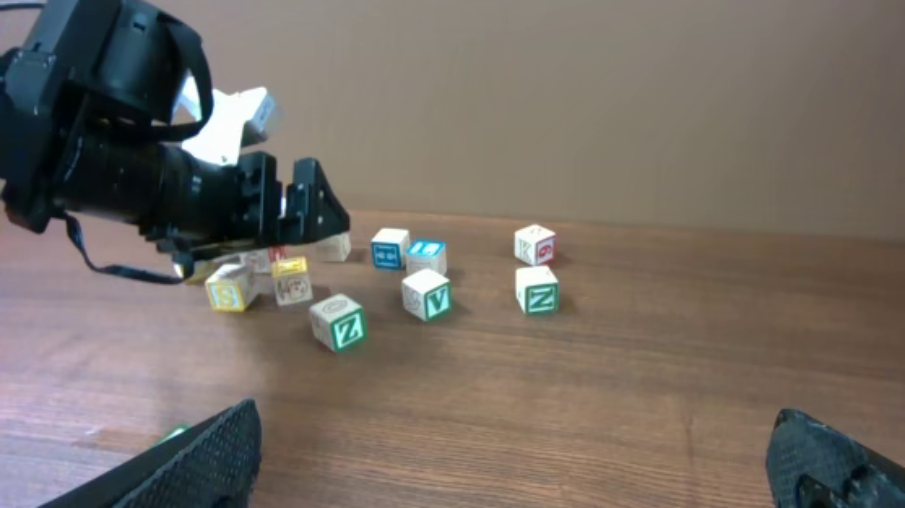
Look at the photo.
From the camera's view, is the claim 'the clamped cube at [290, 275] is not left of the top block at [536, 239]' mistaken? Answer: yes
If your gaze crosses the photo side to side and lands on the clamped cube at [290, 275] earlier than the top block at [536, 239], which edge is it heading toward, left or right? Answer: right
